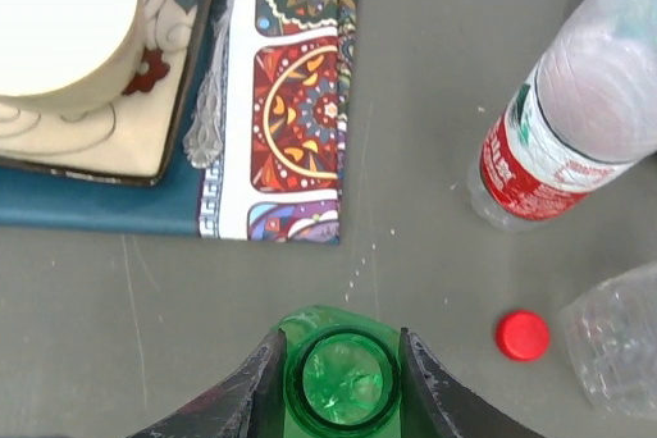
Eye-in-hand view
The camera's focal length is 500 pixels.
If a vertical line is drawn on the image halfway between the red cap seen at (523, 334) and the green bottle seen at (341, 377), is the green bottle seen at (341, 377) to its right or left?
Left.
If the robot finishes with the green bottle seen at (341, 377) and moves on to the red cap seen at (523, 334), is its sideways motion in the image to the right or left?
Right.
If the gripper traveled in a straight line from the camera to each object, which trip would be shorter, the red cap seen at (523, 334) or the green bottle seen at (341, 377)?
The green bottle.
